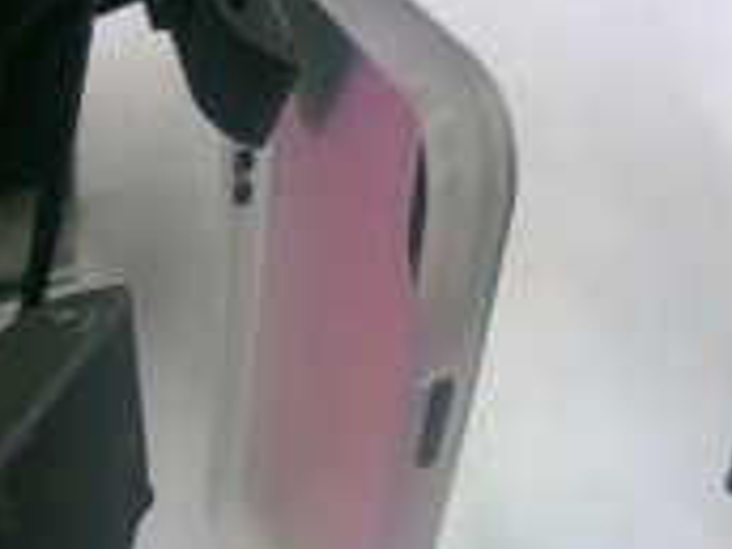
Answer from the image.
For the spot at pixel 57,457 and the spot at pixel 197,57, whose distance to the camera is larger? Answer in JSON. Answer: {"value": "spot at pixel 197,57"}
In this picture, how far from the camera is the spot at pixel 529,380? Use cm. Answer in JSON. Answer: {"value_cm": 27.5}
Tell me how far into the scene the spot at pixel 606,406 sits, measured from the camera. Use cm. Answer in JSON. Answer: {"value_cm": 26.2}
What is the direct line distance between the spot at pixel 529,380 and the spot at pixel 363,206? Use cm. Answer in JSON. Answer: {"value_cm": 15.8}
